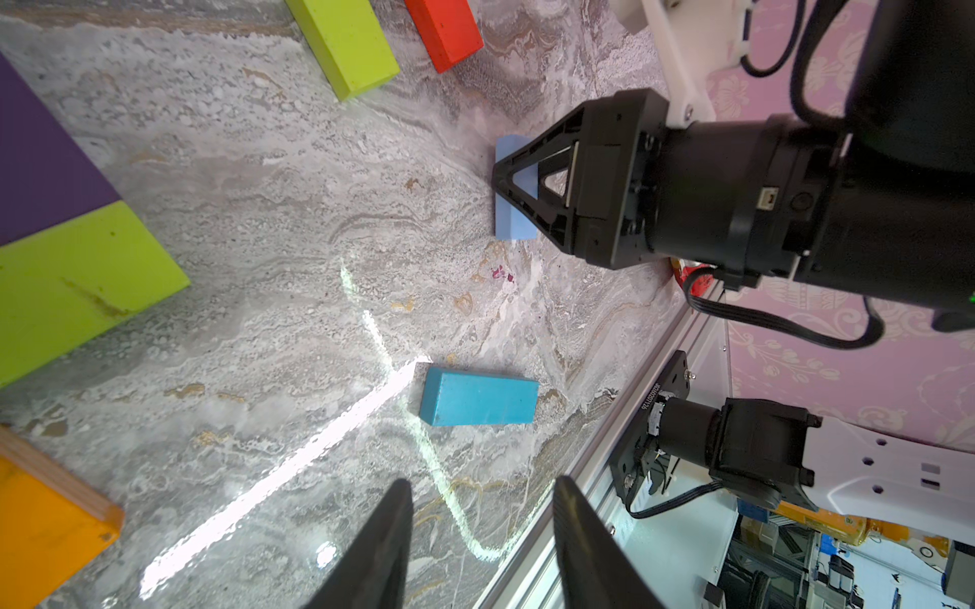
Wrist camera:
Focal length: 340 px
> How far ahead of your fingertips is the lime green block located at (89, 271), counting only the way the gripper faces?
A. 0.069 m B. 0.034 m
B. 0.034 m
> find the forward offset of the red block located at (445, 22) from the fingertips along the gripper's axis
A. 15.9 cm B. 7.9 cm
A. 15.9 cm
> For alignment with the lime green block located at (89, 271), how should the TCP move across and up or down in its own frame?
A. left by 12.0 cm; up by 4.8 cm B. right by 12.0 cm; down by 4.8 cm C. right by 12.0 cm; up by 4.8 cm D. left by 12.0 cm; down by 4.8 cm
A. left by 12.0 cm; up by 4.8 cm
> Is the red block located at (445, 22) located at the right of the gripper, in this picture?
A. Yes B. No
B. No
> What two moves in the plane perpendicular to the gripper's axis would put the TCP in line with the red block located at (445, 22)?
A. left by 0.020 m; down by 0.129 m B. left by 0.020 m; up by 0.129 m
B. left by 0.020 m; up by 0.129 m
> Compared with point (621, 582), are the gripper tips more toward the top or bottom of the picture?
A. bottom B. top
B. top
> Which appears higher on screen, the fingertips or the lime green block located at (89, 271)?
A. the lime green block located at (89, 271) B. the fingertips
A. the lime green block located at (89, 271)
